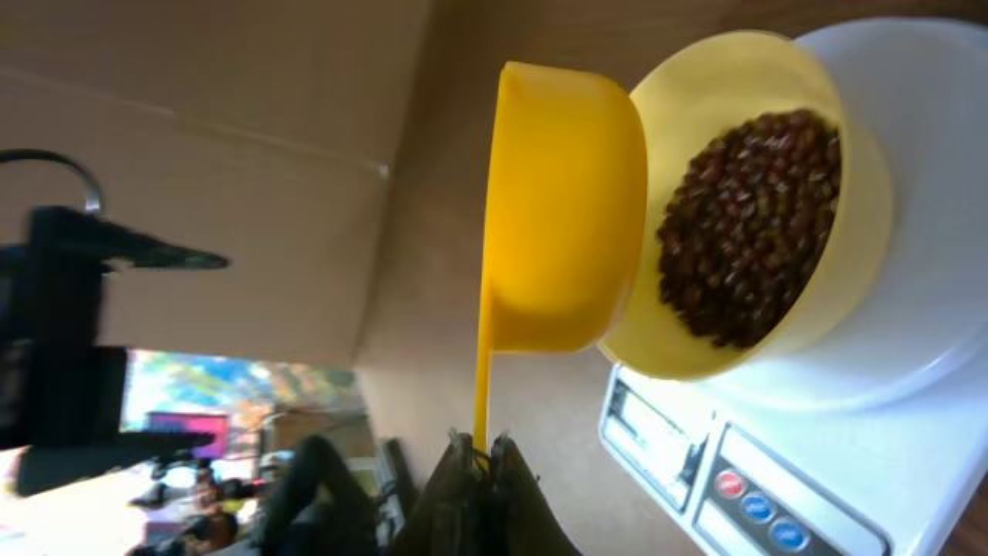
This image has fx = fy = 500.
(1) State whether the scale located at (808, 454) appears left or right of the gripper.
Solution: Confirmed: right.
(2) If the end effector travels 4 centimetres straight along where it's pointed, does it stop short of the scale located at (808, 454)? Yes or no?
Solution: Yes
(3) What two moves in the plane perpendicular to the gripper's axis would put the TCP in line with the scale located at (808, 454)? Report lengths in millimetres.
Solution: Shift 116 millimetres to the right and 64 millimetres down.
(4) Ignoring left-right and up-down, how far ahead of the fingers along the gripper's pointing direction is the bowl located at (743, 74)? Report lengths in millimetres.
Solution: Estimated 118 millimetres.
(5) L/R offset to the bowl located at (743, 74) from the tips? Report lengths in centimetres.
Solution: It's 8.9 centimetres to the right.
